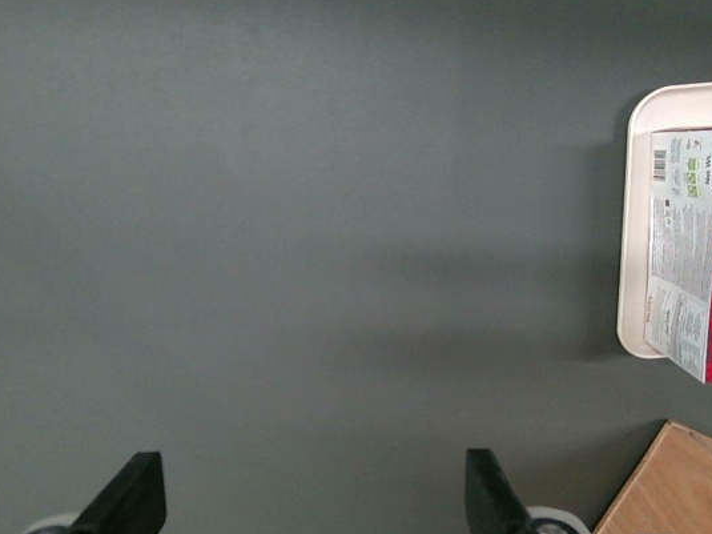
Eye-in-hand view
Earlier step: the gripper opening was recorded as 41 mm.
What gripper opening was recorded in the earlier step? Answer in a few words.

41 mm

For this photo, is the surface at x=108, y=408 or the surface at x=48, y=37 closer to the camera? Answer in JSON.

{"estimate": "surface at x=48, y=37"}

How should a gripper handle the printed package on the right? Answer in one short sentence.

Grip it gently by its sides so the packaging isn't crushed.

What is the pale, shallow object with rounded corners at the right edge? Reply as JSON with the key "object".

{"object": "tray"}

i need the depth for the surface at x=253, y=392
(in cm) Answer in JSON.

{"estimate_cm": 55.9}

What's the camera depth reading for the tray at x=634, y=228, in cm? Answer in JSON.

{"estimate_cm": 50.7}

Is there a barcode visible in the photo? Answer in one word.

Yes

